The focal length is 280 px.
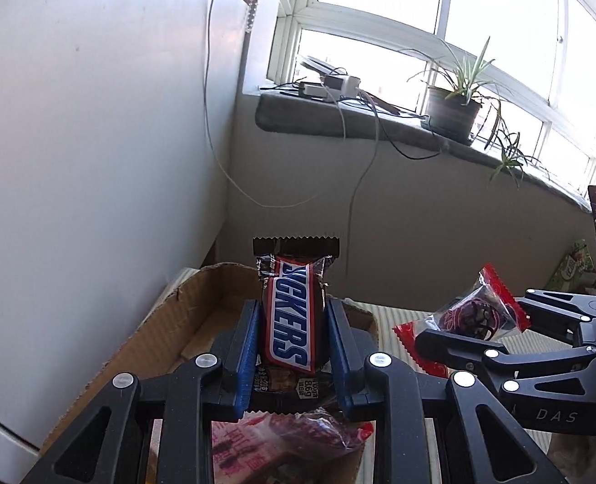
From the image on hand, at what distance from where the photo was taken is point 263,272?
124mm

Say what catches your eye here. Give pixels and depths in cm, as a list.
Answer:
- windowsill (298,115): 53.7 cm
- cardboard box (162,333): 20.4 cm
- potted plant (452,111): 53.1 cm

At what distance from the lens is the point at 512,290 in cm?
75.0

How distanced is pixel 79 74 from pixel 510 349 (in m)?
0.55

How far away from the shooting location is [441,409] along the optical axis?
63mm

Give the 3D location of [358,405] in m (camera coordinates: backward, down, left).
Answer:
(-0.067, 0.045, -0.017)

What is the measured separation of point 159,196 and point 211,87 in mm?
203

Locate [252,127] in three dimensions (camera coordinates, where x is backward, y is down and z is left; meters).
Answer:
(-0.555, -0.243, 0.096)

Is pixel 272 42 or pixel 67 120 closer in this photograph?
pixel 67 120

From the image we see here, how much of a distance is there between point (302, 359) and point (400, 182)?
22.52 inches

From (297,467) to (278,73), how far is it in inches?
51.55

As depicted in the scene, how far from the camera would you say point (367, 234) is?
0.66 m

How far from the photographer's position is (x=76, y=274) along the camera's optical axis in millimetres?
168

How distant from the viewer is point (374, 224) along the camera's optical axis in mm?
647

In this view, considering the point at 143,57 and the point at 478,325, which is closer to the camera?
the point at 478,325

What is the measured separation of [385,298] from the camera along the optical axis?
2.483 feet

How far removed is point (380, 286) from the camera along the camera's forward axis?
0.74m

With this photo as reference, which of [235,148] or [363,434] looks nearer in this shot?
[363,434]
